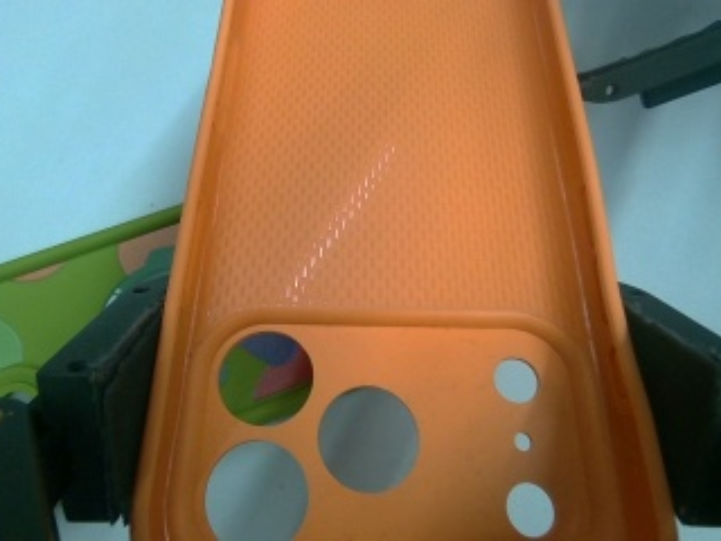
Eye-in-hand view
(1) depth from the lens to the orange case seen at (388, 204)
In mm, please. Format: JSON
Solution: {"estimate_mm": 89}
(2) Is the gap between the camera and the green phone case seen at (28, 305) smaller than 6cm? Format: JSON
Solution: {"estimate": false}
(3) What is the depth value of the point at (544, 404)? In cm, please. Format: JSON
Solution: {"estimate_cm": 8}
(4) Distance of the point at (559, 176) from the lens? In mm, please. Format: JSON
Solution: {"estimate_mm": 94}
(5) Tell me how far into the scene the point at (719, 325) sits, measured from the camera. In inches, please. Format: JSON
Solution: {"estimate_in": 7}
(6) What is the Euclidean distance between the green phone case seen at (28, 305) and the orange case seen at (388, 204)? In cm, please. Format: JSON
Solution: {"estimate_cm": 12}
